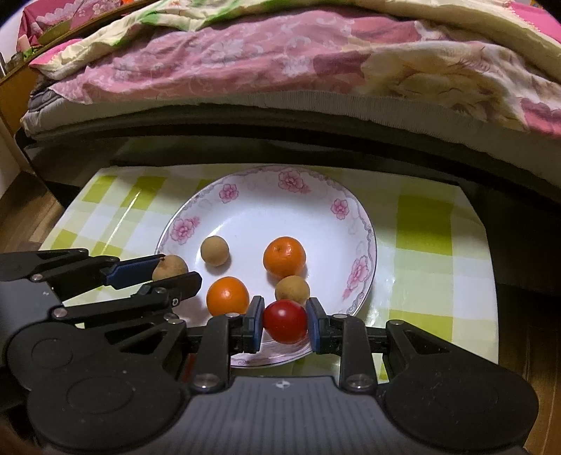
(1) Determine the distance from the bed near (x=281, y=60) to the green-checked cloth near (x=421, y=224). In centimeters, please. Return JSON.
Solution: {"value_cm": 18.6}
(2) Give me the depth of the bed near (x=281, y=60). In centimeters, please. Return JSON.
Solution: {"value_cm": 17.0}
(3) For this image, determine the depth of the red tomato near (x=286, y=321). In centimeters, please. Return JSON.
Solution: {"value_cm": 12.3}
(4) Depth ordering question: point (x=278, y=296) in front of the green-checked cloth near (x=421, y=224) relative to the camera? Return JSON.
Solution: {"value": true}
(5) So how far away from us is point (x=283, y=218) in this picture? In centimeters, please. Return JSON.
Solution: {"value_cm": 23.9}
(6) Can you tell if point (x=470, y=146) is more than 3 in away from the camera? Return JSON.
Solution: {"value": true}
